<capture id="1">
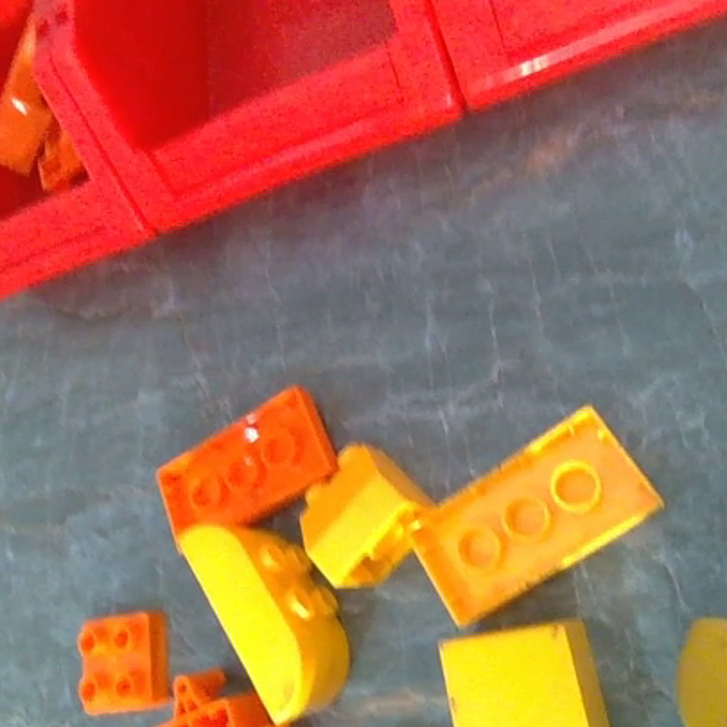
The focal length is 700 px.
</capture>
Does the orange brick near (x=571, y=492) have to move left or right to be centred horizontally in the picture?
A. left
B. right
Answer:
A
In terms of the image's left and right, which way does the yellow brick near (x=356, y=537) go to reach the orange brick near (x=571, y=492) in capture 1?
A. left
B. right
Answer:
B
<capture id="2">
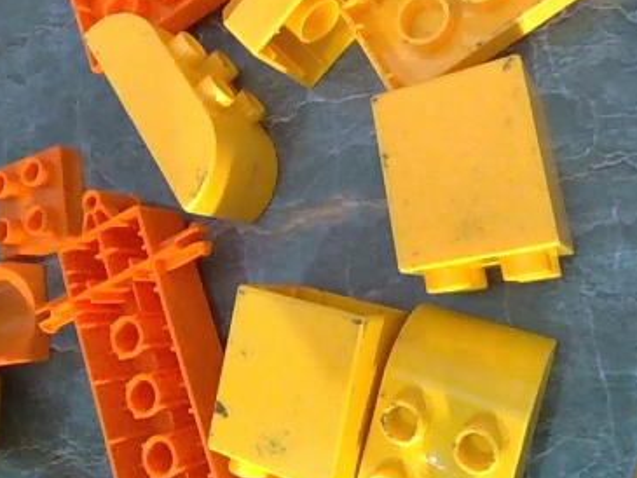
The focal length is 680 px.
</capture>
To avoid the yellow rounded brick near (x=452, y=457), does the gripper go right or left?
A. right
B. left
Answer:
B
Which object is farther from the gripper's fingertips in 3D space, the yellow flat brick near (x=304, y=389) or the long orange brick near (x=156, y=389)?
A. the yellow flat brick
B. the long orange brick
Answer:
B
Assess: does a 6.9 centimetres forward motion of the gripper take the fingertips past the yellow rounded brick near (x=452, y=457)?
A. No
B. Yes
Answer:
B
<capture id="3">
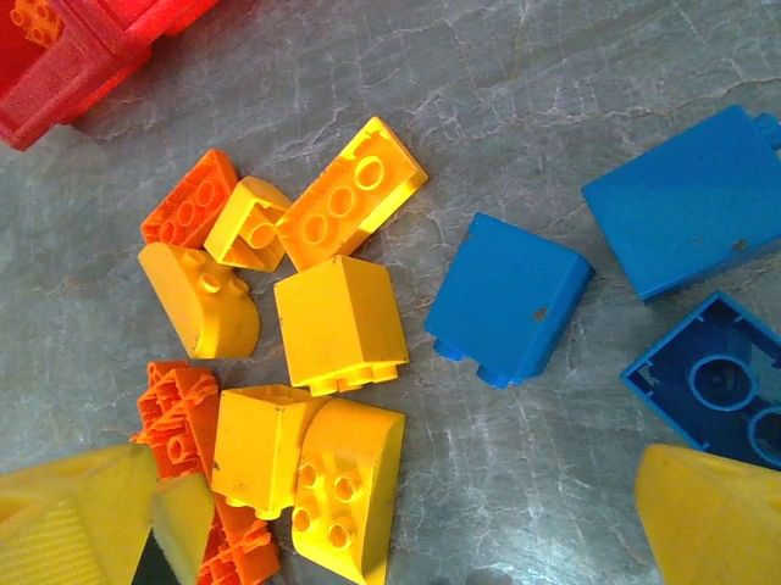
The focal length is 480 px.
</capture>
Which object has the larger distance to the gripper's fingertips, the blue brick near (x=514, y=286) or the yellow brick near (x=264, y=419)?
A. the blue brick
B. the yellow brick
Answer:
B
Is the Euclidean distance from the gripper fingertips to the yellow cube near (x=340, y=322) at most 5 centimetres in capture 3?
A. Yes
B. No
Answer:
B
